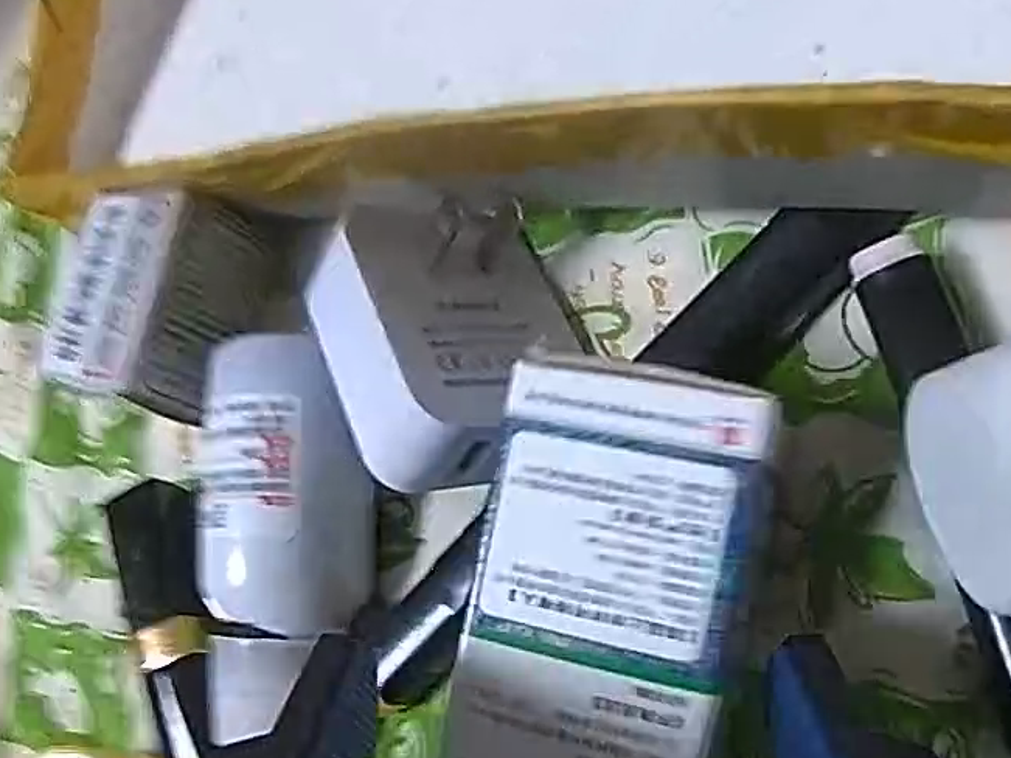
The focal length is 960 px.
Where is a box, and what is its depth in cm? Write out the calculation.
Location: (631, 500)
Edges: (465, 630), (723, 682)
Size in the image = sqrt((723 - 465)**2 + (682 - 630)**2) = 263 px
Physical size ~ 3.2 cm
Depth = focal length * physical size / size in the image = 960 * 3.2 / 263 = 11.7 cm
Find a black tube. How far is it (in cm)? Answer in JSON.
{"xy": [760, 305], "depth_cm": 15.3}
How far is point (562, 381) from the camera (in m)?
0.118
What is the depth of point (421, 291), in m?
0.159
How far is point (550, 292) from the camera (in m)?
0.178
